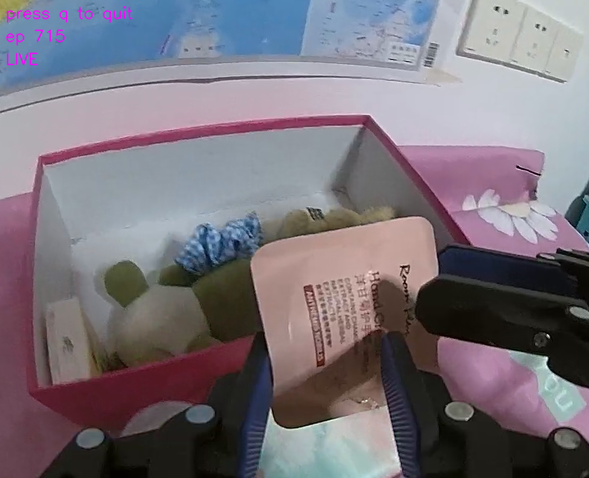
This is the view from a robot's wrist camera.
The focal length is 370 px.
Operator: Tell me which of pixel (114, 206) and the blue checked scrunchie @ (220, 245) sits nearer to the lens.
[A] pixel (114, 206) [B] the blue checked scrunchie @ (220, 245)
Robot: [B] the blue checked scrunchie @ (220, 245)
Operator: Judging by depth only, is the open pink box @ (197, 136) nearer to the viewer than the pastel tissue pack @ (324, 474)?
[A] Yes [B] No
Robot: [B] No
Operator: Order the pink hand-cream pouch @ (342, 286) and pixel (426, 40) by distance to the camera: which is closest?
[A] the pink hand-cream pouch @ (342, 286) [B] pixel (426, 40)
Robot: [A] the pink hand-cream pouch @ (342, 286)
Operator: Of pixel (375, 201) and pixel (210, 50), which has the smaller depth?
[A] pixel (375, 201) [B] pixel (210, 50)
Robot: [B] pixel (210, 50)
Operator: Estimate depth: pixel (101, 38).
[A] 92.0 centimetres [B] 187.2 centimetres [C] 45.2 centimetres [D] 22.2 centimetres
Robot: [D] 22.2 centimetres
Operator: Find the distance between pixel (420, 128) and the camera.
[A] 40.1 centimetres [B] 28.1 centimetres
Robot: [A] 40.1 centimetres
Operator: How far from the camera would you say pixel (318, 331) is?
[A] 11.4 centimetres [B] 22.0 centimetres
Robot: [A] 11.4 centimetres
